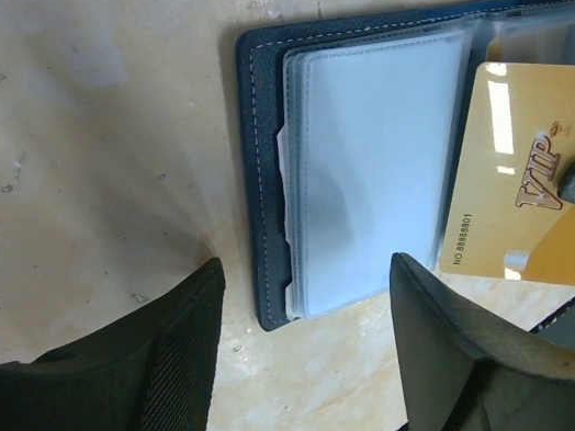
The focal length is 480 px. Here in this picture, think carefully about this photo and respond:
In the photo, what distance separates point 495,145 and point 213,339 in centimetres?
10.9

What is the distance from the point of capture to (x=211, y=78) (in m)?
0.123

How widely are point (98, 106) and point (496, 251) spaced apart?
5.72 inches

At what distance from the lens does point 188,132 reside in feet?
0.418

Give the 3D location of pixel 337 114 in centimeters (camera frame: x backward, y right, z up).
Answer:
(-13.2, 1.4, 2.8)

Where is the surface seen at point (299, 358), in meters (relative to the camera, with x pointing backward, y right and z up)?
(-0.196, 0.005, -0.058)

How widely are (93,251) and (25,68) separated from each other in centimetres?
5.1

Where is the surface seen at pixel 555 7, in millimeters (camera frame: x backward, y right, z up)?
(-154, 92, 71)

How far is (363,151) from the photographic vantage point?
0.468ft

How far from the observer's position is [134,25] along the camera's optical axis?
10.9cm

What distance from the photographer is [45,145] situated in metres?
0.114

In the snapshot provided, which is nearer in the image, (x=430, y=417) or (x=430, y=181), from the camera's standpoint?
(x=430, y=417)

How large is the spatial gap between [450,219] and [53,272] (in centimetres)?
13.1

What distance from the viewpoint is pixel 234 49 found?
12.2 cm

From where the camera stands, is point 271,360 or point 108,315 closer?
point 108,315

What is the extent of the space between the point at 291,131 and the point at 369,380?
147mm

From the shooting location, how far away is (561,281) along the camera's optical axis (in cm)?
17.7

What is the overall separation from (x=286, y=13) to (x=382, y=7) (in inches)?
1.21

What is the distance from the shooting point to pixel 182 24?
114 millimetres

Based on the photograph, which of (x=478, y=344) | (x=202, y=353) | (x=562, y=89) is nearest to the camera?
(x=478, y=344)

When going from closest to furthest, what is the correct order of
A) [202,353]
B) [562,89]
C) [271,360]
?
[202,353] < [562,89] < [271,360]

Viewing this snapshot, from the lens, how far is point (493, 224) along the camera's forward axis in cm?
17.1

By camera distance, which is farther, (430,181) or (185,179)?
(430,181)
